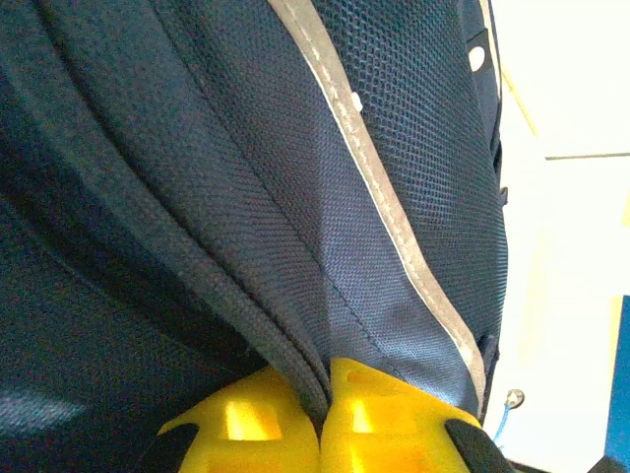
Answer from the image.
<question>In this picture, how far from the camera is point (521, 260)? Tell me briefly.</question>
<answer>I'd estimate 0.643 meters.</answer>
<question>Point (521, 260) to point (216, 397), how far? Tell me briefly.</question>
<answer>I'd say 0.676 meters.</answer>
<question>how much further is point (560, 317) than point (216, 397) from the cam
Tell me briefly.</question>
<answer>Roughly 0.594 meters farther from the camera.</answer>
